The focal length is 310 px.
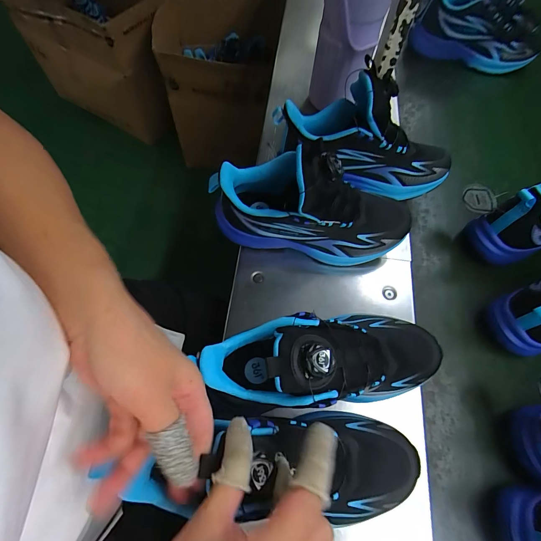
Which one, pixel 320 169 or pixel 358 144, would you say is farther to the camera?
pixel 358 144

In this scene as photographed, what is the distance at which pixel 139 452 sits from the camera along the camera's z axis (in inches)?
8.25

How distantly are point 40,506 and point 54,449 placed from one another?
0.101ft

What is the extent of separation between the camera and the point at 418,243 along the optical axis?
1.541 ft

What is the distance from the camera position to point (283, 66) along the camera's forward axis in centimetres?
64.4

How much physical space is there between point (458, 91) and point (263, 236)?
1.965 ft

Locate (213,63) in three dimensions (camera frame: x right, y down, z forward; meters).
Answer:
(-0.168, -0.604, 0.915)

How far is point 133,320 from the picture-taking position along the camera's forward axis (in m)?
0.196

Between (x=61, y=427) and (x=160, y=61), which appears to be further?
(x=160, y=61)

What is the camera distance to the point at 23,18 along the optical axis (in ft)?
3.827

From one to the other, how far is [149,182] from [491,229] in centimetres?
111.2

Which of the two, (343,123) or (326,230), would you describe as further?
(343,123)

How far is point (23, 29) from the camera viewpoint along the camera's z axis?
1.231 metres

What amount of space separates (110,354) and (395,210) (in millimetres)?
347

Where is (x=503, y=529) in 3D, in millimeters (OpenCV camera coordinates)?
(232, 257, 311)

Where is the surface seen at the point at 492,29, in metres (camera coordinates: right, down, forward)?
(0.430, -0.467, 0.606)

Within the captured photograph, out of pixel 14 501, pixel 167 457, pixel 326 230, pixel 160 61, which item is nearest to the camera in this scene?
pixel 14 501

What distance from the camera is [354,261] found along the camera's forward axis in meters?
0.417

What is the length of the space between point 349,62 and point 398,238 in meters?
0.280

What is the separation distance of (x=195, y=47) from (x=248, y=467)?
4.735ft

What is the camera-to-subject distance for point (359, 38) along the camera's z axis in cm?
43.1

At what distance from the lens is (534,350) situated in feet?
1.232

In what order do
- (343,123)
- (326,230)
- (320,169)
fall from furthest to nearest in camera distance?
(343,123)
(326,230)
(320,169)
